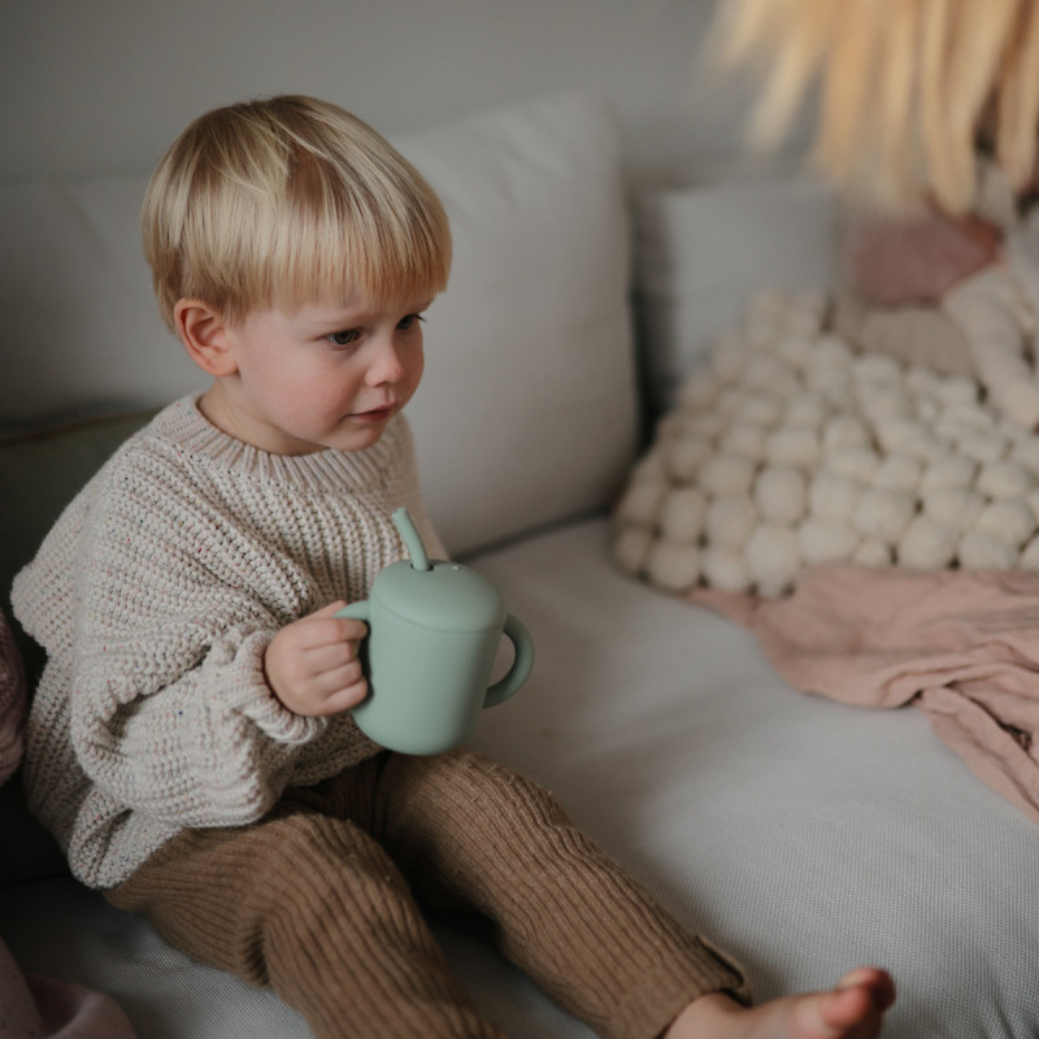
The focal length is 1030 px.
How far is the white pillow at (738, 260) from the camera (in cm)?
145.8
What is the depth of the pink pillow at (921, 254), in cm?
135.8
